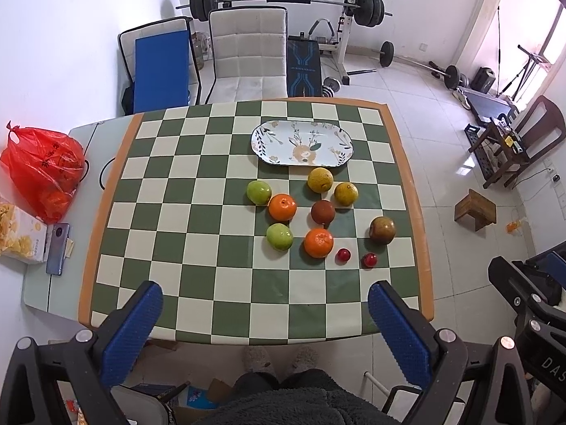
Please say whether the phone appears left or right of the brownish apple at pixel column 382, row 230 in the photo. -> Left.
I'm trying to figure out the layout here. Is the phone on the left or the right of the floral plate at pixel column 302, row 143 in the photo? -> Left.
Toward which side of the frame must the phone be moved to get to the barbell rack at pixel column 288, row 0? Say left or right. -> Right.
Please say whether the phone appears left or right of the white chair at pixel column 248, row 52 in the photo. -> Left.
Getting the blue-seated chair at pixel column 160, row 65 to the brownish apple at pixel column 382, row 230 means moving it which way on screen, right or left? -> Right.
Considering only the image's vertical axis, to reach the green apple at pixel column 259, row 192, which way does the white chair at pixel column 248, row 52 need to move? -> Down.
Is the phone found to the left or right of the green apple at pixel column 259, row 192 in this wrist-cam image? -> Left.
